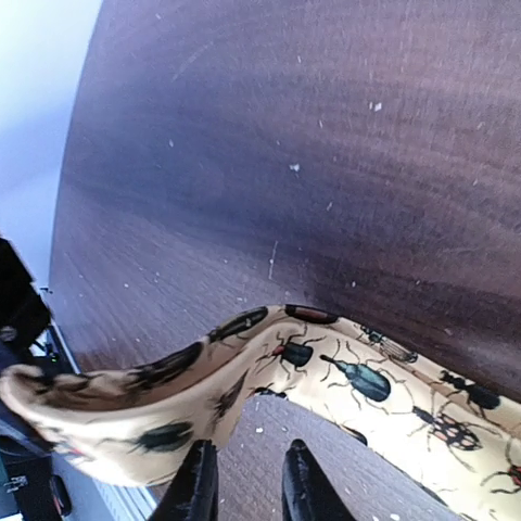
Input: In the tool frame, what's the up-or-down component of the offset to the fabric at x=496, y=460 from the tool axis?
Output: Down 4 millimeters.
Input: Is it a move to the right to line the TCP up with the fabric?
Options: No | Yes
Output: Yes
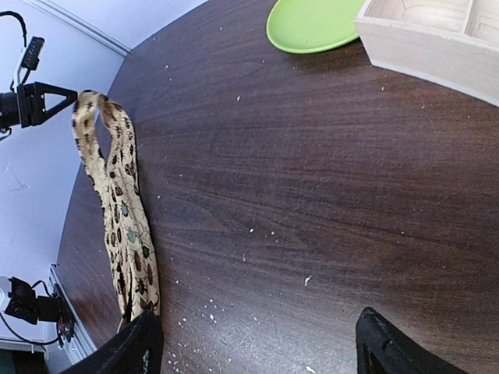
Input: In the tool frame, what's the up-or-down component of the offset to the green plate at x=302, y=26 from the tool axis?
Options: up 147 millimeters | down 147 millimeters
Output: up 147 millimeters
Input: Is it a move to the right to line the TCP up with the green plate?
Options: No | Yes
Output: Yes
